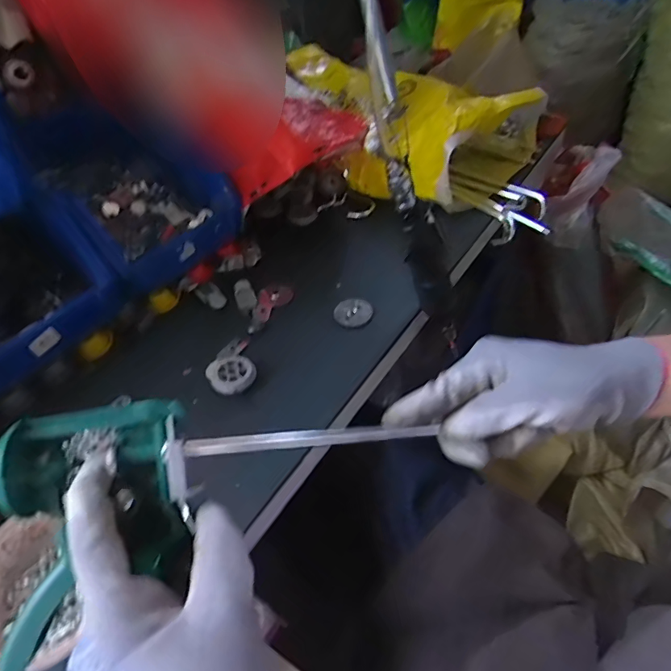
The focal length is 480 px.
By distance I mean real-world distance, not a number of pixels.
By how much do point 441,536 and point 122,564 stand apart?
354 millimetres

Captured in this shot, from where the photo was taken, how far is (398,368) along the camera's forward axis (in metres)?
0.781

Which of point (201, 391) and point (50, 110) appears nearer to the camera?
point (201, 391)

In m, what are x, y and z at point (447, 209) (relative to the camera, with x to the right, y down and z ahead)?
(0.172, -0.195, 0.736)

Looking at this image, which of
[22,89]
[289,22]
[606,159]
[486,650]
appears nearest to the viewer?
[486,650]

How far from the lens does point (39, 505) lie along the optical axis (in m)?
0.229

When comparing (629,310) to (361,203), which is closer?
(361,203)

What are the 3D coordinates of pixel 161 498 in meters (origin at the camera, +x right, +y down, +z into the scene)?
(-0.085, 0.080, 0.234)

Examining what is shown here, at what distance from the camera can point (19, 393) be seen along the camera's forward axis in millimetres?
534

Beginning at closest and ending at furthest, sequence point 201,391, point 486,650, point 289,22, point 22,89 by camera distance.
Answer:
point 486,650 < point 201,391 < point 22,89 < point 289,22

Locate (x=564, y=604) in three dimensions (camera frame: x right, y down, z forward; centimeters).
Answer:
(20.0, 23.6, 41.9)

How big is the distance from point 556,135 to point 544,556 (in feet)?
2.932

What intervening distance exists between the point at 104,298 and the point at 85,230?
0.262 feet

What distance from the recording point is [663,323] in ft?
3.987

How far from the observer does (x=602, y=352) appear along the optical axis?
0.315 metres

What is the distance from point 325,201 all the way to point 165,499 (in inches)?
26.07

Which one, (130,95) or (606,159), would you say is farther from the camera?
(606,159)

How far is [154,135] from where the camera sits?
634mm

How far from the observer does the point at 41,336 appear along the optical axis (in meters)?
0.511

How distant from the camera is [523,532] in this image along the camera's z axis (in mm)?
494

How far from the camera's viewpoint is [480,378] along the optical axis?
30.3 cm

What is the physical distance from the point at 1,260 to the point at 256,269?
354mm

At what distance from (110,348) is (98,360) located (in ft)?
0.062
